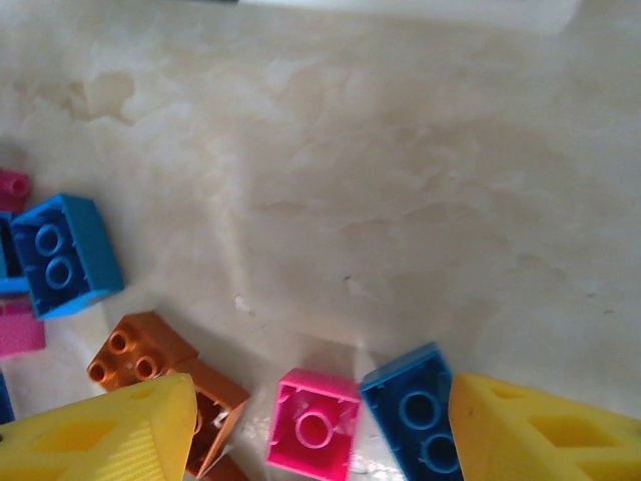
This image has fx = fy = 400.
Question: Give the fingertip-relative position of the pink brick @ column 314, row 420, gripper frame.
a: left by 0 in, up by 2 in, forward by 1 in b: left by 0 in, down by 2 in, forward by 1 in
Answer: b: left by 0 in, down by 2 in, forward by 1 in

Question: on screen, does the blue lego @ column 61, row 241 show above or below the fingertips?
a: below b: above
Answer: b: above

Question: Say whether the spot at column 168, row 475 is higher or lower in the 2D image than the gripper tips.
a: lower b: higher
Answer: a: lower

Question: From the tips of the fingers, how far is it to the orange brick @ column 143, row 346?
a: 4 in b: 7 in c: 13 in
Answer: a: 4 in

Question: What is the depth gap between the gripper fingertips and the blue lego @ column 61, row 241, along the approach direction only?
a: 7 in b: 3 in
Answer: b: 3 in

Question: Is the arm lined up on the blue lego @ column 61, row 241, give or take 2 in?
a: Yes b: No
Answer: b: No

